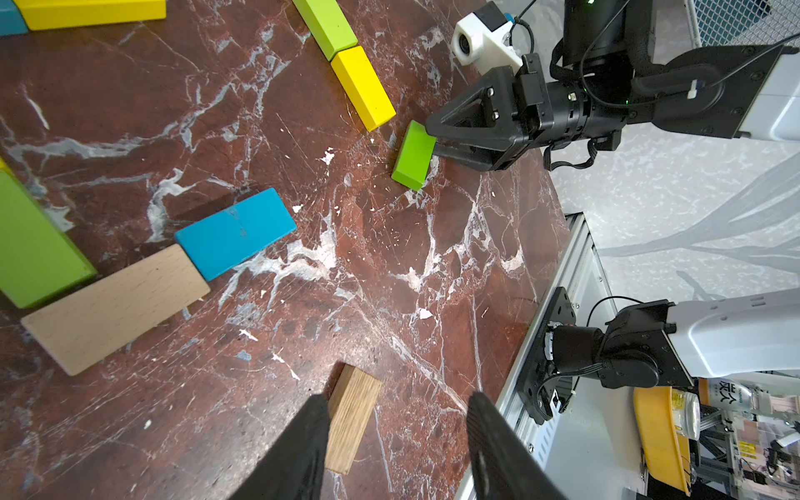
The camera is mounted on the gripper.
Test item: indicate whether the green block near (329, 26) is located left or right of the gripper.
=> Hmm, left.
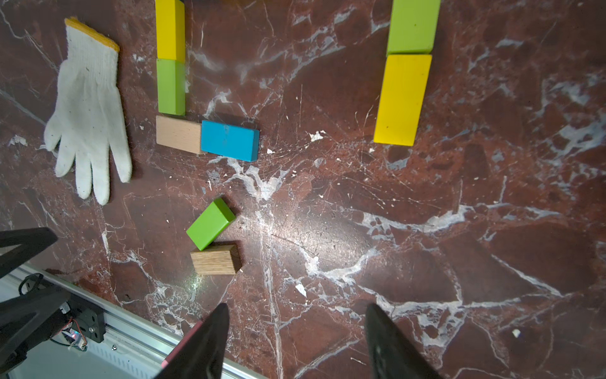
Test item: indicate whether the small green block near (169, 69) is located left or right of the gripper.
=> Hmm, left.
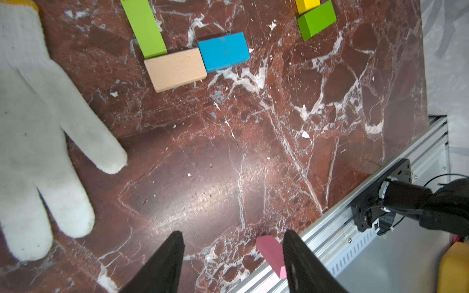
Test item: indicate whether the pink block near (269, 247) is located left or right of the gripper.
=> Hmm, right.
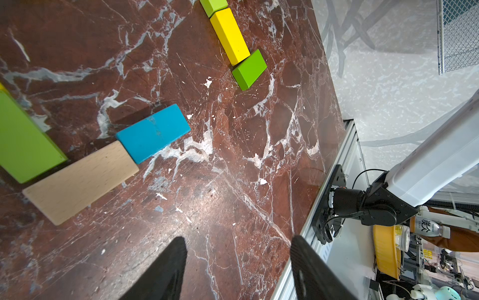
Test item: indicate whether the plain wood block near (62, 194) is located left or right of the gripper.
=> Hmm, left.
